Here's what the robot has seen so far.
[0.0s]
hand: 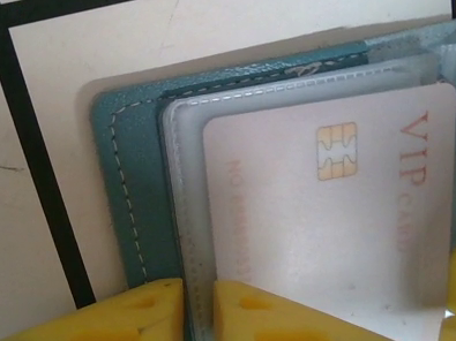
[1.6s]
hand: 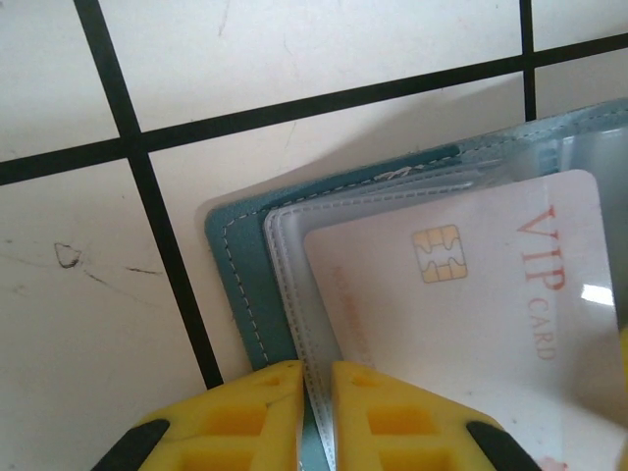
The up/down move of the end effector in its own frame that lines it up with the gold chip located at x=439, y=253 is 3 centimeters up.
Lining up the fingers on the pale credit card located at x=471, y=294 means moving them 4 centimeters to the right and 2 centimeters up.
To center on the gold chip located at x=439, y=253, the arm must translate right.
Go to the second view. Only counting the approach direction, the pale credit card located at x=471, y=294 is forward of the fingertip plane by 1 centimeter.
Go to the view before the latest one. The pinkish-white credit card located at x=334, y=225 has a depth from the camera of 10 centimeters.
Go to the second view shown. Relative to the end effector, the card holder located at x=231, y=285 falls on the left.
